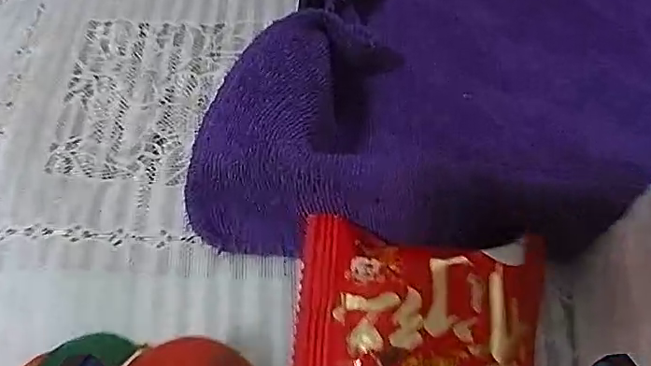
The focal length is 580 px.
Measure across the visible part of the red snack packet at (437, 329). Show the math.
Actual span ≈ 6.6 cm
Opposite edges: (295, 316), (536, 338)
Apparent span = √((536 - 295)² + (338 - 316)²) = 242 px
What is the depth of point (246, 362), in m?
0.152
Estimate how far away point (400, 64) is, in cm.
21.2
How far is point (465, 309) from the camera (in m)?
0.142
